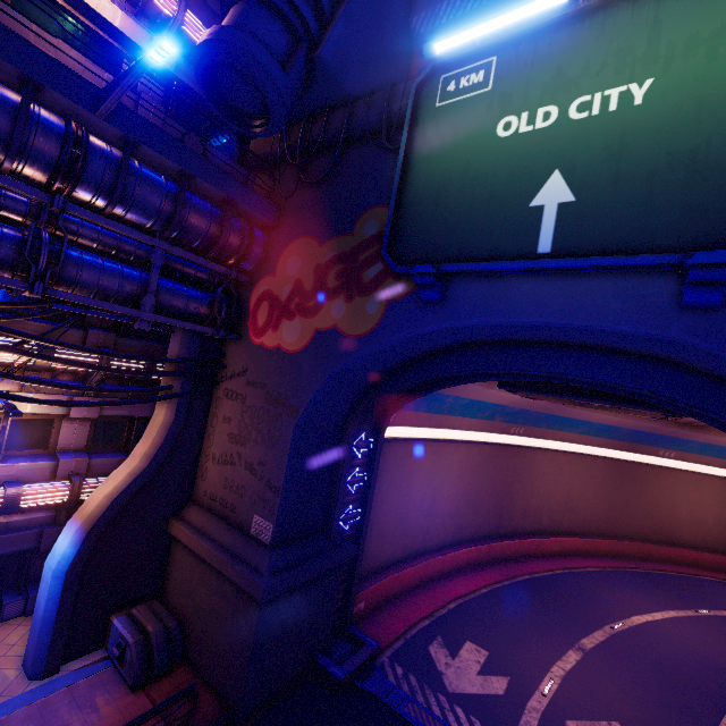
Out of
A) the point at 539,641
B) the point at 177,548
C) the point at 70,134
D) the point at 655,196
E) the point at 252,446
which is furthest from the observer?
the point at 539,641

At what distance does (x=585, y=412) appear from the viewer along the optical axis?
24.5 meters

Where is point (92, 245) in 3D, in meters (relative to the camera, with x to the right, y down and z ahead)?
(-7.79, -3.38, 10.45)

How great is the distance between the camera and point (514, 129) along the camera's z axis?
8.03 meters

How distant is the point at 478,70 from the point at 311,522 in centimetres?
1387

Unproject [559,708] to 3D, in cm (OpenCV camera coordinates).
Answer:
(707, 1240, 1303)

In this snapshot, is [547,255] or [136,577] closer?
[547,255]

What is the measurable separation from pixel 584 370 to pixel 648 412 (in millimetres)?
4175

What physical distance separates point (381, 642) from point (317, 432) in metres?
9.43

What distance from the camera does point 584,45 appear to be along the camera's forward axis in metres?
7.45

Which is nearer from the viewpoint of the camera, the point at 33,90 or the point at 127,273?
the point at 33,90

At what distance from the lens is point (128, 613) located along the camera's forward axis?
11891 mm

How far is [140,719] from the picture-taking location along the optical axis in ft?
28.2

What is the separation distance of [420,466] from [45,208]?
17654 mm

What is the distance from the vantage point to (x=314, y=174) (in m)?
12.5

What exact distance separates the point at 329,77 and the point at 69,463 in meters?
15.5

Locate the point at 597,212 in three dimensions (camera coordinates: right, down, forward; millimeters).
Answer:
(4434, -2845, 6871)

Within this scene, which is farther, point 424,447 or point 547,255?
point 424,447

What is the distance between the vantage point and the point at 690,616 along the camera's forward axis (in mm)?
21672

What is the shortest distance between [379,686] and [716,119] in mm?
17313

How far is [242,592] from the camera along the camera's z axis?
431 inches

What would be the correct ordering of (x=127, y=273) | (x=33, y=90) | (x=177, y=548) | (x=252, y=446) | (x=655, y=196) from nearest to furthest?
(x=655, y=196) → (x=33, y=90) → (x=127, y=273) → (x=252, y=446) → (x=177, y=548)

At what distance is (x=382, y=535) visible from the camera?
17.5 meters
